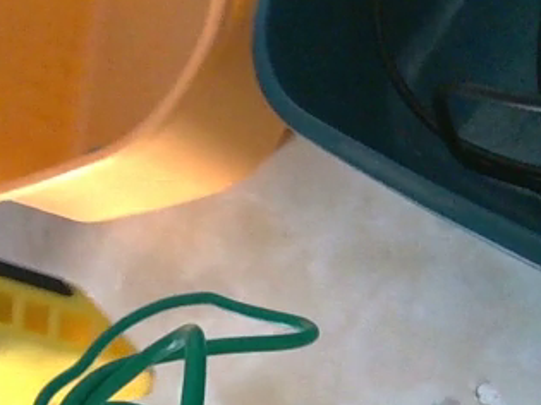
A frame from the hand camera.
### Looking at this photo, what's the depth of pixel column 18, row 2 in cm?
Roughly 33.6 cm

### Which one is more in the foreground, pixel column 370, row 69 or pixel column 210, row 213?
Pixel column 370, row 69

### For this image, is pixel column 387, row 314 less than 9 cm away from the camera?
Nope

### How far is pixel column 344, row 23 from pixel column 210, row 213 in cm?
Roughly 9.6 cm

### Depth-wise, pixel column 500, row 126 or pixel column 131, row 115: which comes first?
Pixel column 500, row 126

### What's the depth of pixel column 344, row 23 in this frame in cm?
Roughly 21.7 cm

